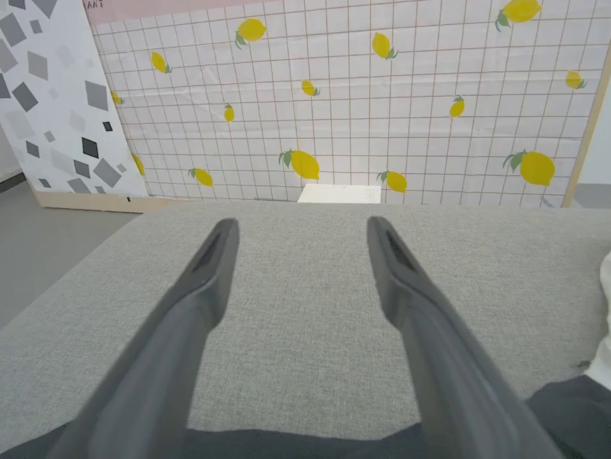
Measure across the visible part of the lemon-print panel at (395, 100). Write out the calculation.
Real size ~ 127.2 cm
Opposite edges: (120, 119), (597, 87)
Apparent size = sqrt((597 - 120)**2 + (119 - 87)**2) = 478 px
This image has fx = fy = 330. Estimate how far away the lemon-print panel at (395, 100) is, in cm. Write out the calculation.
Distance from the camera = focal length * real size / apparent size = 330 * 127.2 / 478 = 87.8 cm
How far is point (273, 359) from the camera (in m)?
0.238
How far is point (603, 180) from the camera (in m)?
0.963
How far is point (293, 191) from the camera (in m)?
1.030
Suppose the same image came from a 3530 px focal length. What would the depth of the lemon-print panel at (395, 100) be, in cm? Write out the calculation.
Distance from the camera = focal length * real size / apparent size = 3530 * 127.2 / 478 = 939.4 cm
